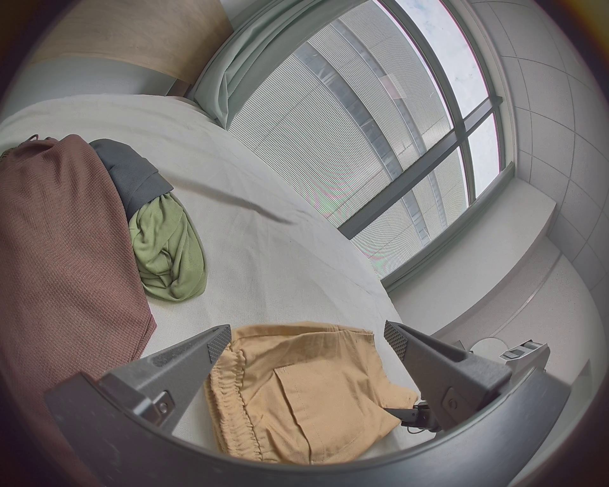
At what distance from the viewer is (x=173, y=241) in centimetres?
16.0

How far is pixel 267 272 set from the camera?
0.31 metres

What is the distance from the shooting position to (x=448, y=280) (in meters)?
1.39

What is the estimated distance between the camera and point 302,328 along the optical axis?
8.93 inches

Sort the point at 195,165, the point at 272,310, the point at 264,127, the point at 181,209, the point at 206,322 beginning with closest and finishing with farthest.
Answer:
the point at 206,322, the point at 181,209, the point at 272,310, the point at 195,165, the point at 264,127

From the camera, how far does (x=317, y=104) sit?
82.8 cm

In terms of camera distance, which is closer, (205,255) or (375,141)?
(205,255)

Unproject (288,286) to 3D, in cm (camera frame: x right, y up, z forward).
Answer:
(-3.4, -8.7, 33.7)

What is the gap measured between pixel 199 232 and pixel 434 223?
6.376 feet

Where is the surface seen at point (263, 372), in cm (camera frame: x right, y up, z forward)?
(-4.9, -15.2, 16.1)

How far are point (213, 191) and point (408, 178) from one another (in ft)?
4.51

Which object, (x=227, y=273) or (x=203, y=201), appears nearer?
(x=227, y=273)

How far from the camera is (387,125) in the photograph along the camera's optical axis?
0.93 m

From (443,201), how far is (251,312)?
74.22 inches

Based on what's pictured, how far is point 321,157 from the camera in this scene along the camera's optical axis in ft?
3.44

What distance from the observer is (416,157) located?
42.39 inches

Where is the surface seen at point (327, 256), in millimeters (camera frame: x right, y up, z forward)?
(98, -47, 676)

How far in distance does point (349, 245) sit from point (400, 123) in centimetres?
101.9

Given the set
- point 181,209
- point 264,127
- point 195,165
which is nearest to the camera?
point 181,209

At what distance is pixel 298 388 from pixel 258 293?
0.16 m

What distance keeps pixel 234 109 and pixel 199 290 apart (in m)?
1.03

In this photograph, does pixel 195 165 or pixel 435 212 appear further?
pixel 435 212

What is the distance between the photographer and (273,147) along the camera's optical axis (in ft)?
3.19
